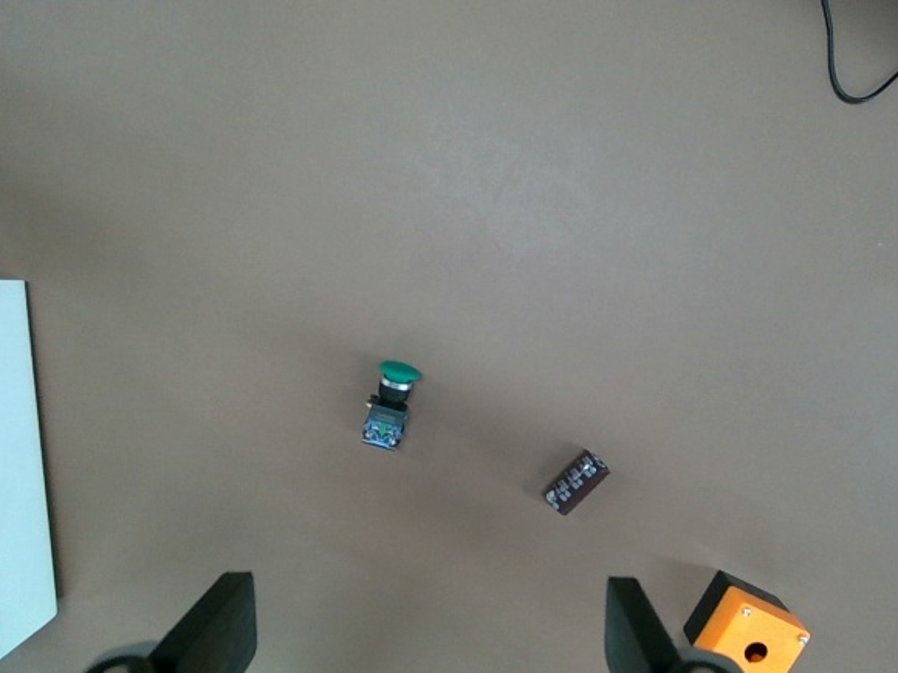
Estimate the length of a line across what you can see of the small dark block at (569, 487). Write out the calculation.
Actual size ~ 6.5 cm
Endpoints: (551, 506), (599, 458)
Apparent size = sqrt((599 - 551)**2 + (506 - 458)**2) = 68 px
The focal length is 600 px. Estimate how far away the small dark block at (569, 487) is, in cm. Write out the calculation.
Depth = focal length * actual size / apparent size = 600 * 6.5 / 68 = 57.4 cm
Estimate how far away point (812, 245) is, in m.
0.543
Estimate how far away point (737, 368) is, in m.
0.565
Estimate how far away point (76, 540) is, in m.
0.624
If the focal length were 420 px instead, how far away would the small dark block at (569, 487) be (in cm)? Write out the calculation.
Depth = focal length * actual size / apparent size = 420 * 6.5 / 68 = 40.1 cm
